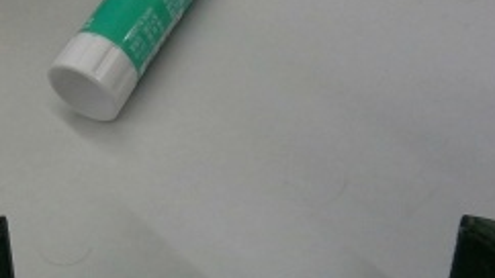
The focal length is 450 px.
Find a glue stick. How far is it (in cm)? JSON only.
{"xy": [105, 58], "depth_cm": 13.5}
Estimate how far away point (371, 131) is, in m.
0.138
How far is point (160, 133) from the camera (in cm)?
14.7
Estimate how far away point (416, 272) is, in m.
0.115
